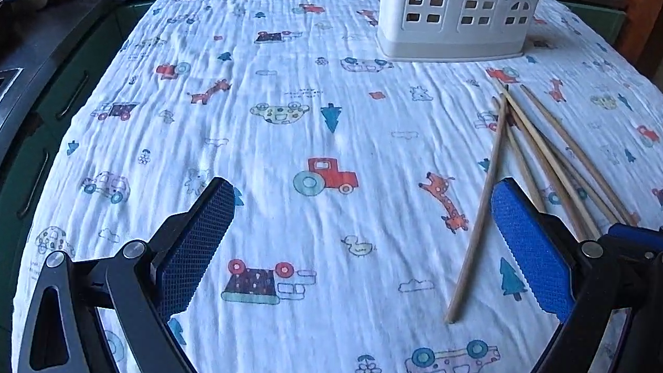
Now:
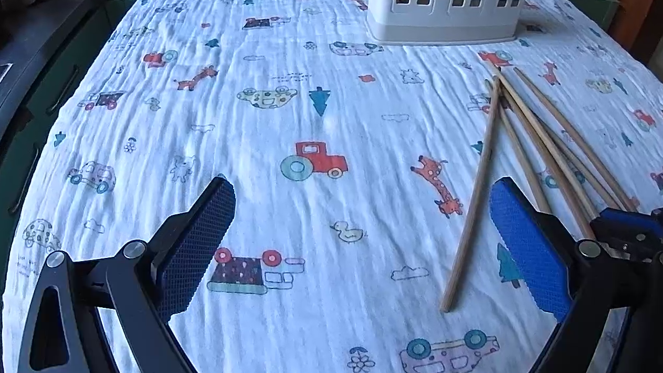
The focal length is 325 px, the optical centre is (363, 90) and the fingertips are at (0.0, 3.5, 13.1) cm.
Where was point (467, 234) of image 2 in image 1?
[472, 250]
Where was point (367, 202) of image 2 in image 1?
[377, 218]
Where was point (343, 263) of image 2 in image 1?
[352, 276]
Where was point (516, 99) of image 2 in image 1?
[522, 117]
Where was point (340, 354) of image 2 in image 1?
[349, 362]
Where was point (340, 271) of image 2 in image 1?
[350, 284]
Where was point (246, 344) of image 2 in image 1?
[259, 352]
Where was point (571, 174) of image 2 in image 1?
[574, 190]
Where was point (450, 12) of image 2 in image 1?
[459, 29]
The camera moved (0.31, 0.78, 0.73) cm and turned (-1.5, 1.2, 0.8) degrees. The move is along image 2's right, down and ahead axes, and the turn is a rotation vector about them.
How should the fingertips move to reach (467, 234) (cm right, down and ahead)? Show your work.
Match in image 1: (472, 250)
Lens distortion: too large to triangulate
Depth by eye ≈ 18.2 cm
Right of the camera ≈ 6.5 cm
Down from the camera ≈ 9.1 cm
Offset = (right, down, depth) - fingertips = (6.5, 9.1, 18.2) - (0.0, 3.5, 13.1) = (6.5, 5.6, 5.1) cm
Would closing now pinch that exact spot? no
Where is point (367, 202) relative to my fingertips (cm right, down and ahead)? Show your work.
Match in image 1: (377, 218)
Lens distortion: small
Corrected for the turn = (377, 218) rotated by (1.5, -1.2, -0.8) degrees = (372, 208)
Shift in y = 208 - 202 = 6 px, too small to triangulate
Depth by eye ≈ 20.0 cm
Right of the camera ≈ 0.3 cm
Down from the camera ≈ 7.2 cm
Offset = (right, down, depth) - fingertips = (0.3, 7.2, 20.0) - (0.0, 3.5, 13.1) = (0.3, 3.7, 6.9) cm
Would closing now pinch that exact spot? no
